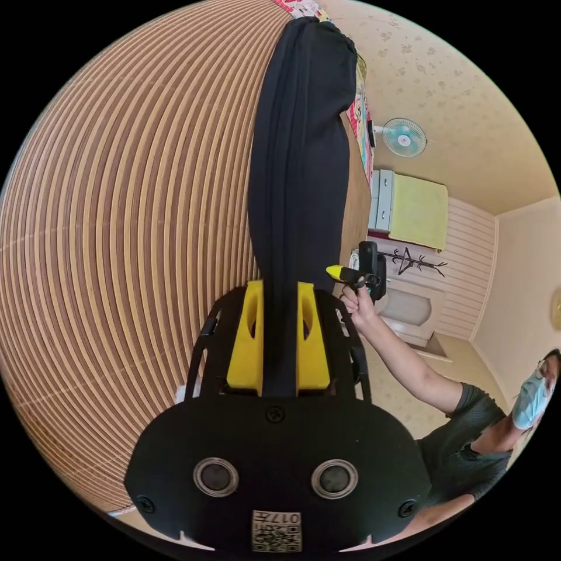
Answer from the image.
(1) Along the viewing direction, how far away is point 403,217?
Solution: 178.4 centimeters
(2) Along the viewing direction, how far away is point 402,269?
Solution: 214.3 centimeters
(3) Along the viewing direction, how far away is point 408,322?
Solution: 226.5 centimeters
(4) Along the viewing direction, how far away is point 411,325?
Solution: 224.6 centimeters
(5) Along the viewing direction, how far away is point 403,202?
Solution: 173.6 centimeters
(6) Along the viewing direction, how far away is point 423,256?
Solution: 193.3 centimeters
